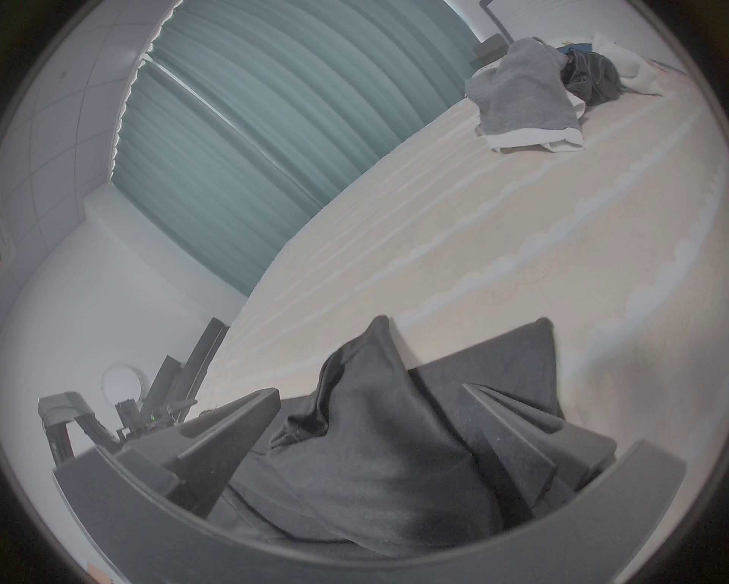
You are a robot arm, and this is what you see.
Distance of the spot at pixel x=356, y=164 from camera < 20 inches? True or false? False.
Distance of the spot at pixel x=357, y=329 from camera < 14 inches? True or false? True.
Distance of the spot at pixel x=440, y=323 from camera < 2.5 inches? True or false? False.
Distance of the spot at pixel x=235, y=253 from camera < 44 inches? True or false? False.
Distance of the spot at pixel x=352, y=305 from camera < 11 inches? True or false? True.
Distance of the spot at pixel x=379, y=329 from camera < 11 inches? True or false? True.
